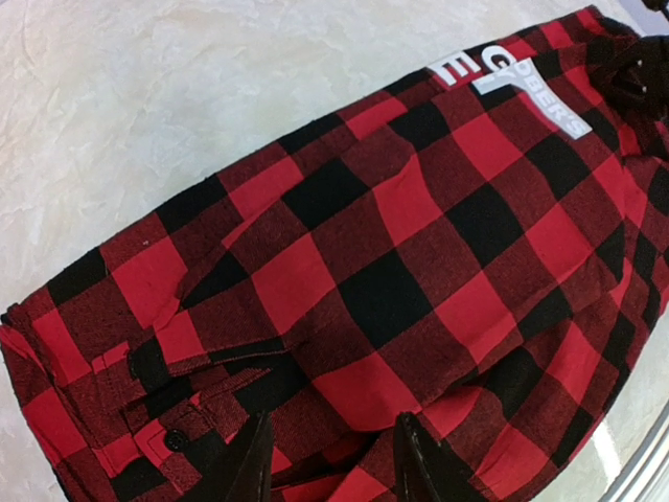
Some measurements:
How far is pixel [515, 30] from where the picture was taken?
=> 252 mm from the camera.
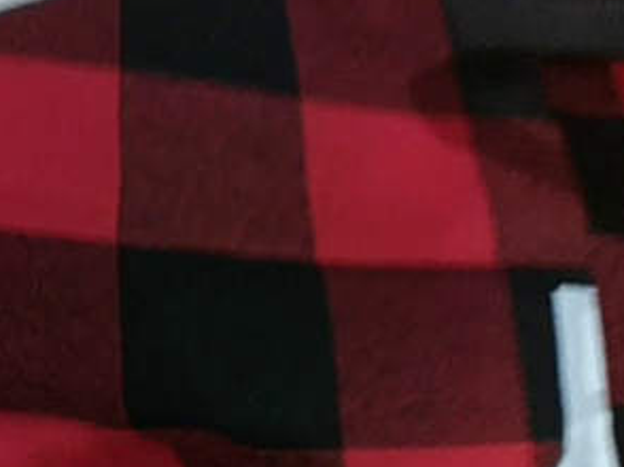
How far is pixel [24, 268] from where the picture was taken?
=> 110 mm from the camera.
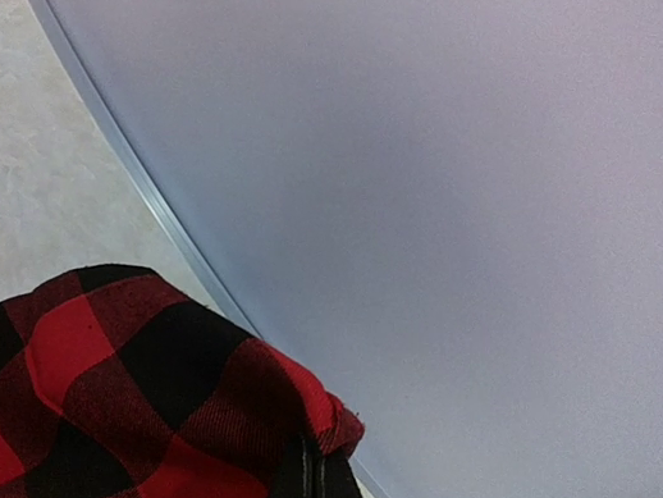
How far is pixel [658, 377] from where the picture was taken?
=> 229 mm from the camera.
